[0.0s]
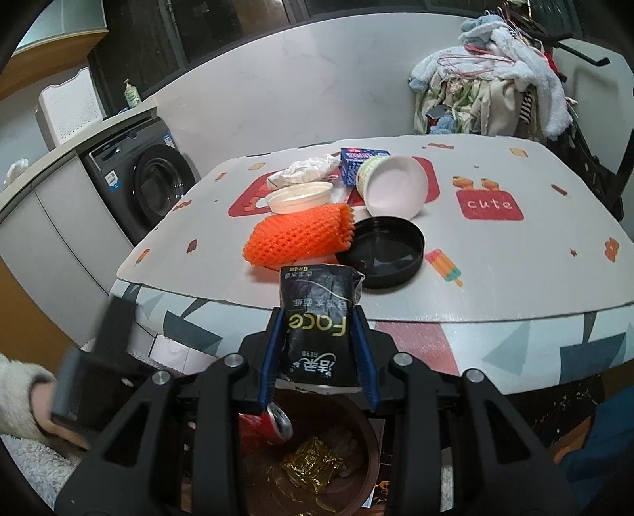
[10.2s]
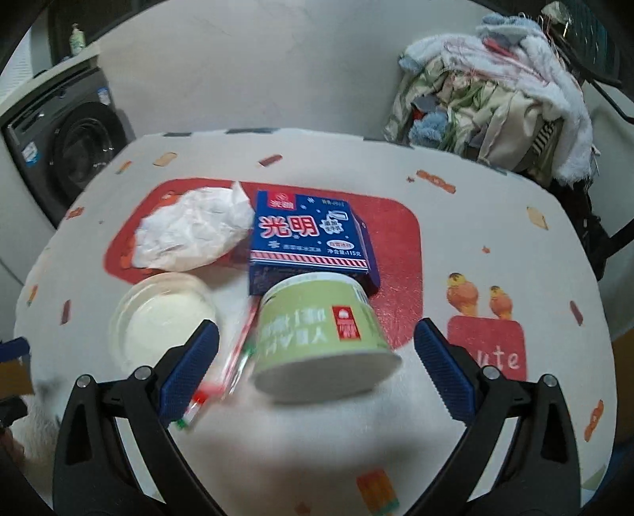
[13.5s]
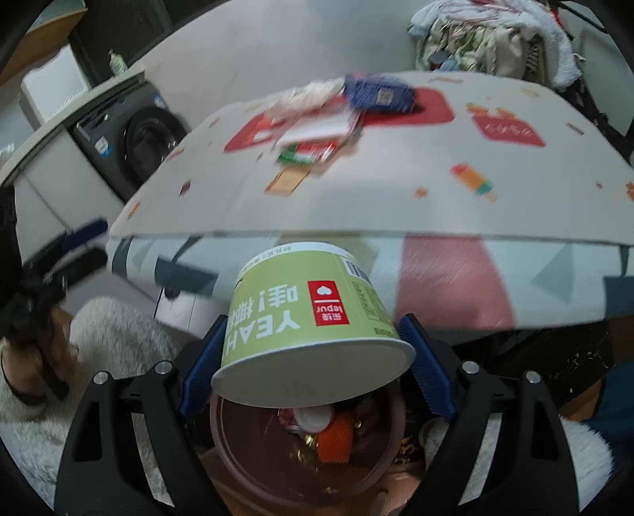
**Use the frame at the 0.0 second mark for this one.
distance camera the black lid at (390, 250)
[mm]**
262 mm

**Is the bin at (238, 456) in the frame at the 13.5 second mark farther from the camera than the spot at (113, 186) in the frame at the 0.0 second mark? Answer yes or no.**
no

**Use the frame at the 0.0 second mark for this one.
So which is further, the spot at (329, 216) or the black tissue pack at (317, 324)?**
the spot at (329, 216)

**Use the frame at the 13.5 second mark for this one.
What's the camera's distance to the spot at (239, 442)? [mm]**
282 mm

